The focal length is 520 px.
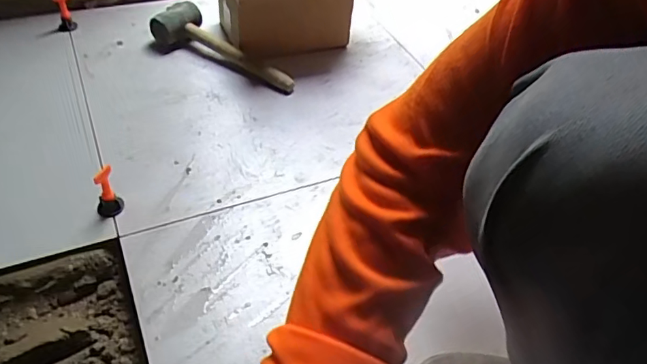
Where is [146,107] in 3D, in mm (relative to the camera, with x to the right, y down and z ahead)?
(-286, -120, 836)

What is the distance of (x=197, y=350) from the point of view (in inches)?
22.31

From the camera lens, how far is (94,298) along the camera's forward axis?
636mm

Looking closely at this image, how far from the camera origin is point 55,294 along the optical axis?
0.64 metres

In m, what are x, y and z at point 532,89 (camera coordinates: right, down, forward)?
(0.091, -0.040, 0.226)

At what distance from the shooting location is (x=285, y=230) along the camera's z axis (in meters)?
0.69

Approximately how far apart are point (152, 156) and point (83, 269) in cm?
20.1

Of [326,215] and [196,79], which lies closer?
[326,215]

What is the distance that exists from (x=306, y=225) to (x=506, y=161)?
497 millimetres

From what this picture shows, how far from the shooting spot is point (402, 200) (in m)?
0.30

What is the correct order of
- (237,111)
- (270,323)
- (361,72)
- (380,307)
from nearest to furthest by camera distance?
(380,307) < (270,323) < (237,111) < (361,72)

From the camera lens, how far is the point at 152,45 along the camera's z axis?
0.99 metres

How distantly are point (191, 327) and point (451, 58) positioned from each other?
43.2 cm

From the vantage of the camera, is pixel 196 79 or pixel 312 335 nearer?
pixel 312 335

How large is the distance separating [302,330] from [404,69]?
76.4 centimetres

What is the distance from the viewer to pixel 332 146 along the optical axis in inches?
31.76

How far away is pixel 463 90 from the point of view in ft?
0.96

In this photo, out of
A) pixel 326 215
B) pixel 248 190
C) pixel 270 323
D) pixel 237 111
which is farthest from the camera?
pixel 237 111

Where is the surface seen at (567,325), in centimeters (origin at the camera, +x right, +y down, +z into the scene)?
(10.3, 6.1, 21.9)

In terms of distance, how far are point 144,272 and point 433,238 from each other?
0.43 m

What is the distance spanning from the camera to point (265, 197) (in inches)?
28.61

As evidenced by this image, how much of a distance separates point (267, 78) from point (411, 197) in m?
0.64
